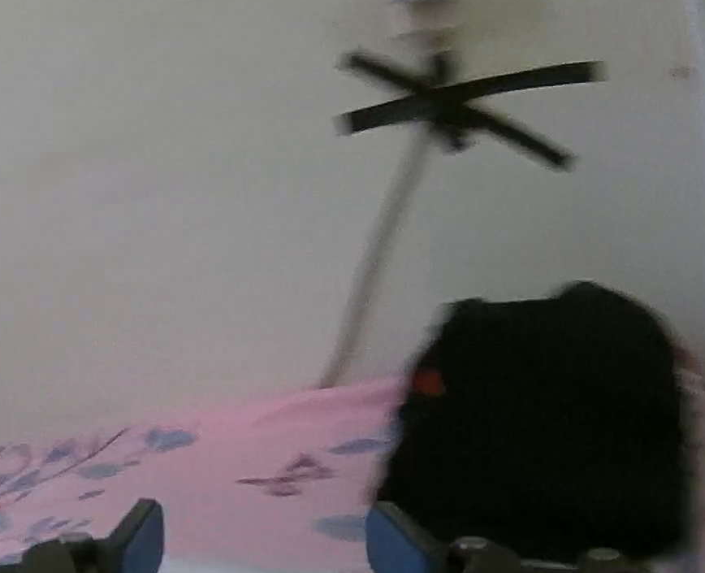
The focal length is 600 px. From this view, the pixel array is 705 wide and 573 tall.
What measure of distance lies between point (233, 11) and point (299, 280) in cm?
23.2

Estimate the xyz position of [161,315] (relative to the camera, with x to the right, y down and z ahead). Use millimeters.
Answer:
(-163, 23, 500)

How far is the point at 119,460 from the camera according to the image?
518 millimetres

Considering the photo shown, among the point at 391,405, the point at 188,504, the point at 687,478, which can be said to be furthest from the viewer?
the point at 391,405

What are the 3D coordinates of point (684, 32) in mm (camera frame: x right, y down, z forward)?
(301, -233, 447)

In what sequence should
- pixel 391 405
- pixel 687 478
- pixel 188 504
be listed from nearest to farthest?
pixel 687 478
pixel 188 504
pixel 391 405

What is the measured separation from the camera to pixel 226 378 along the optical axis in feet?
1.668

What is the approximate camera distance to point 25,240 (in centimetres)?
48.9

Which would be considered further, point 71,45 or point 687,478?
point 71,45

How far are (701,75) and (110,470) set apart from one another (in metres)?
0.646

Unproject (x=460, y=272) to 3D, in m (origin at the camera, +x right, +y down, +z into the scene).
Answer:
(0.088, -0.012, 0.488)

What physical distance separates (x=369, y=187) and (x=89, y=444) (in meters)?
0.350

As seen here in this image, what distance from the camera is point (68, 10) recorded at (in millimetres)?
457

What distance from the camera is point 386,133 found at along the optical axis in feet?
1.549

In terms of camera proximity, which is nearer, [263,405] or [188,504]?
[188,504]

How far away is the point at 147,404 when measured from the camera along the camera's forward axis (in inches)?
20.25

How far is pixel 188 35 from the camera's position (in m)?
0.462

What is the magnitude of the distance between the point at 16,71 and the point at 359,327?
0.384 metres

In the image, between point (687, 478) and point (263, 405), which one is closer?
point (687, 478)

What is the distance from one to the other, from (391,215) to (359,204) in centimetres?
2.7

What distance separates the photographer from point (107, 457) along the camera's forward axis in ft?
1.717

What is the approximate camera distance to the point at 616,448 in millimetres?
283

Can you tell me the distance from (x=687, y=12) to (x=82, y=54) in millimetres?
532
